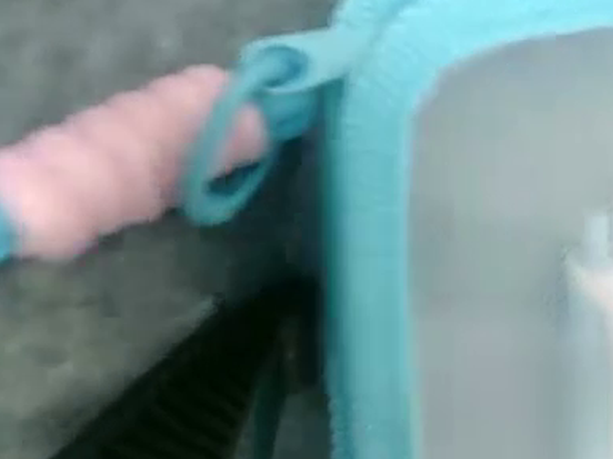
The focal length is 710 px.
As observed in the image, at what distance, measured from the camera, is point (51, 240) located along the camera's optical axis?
90 mm

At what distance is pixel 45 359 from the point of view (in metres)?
0.099

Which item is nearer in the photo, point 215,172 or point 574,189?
point 215,172

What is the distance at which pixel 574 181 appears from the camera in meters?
0.142

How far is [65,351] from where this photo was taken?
100 mm

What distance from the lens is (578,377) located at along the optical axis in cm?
15.3

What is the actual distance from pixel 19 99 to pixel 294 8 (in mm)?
37

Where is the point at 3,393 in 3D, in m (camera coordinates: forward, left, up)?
(0.098, 0.039, -0.021)

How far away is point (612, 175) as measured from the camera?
0.145m

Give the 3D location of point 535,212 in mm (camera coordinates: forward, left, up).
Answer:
(139, -46, 3)

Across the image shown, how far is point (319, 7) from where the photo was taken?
0.101 metres

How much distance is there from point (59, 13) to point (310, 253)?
0.051 meters

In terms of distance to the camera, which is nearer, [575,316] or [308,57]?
[308,57]

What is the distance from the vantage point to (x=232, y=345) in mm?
105

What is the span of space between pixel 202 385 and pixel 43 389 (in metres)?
0.021

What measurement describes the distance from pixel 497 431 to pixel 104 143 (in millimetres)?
105

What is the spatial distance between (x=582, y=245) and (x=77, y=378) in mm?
99

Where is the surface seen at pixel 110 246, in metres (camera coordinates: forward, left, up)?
(0.098, 0.026, -0.002)

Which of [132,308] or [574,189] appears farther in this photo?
[574,189]

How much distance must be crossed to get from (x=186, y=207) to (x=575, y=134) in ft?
0.274

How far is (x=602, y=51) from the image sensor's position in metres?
0.136
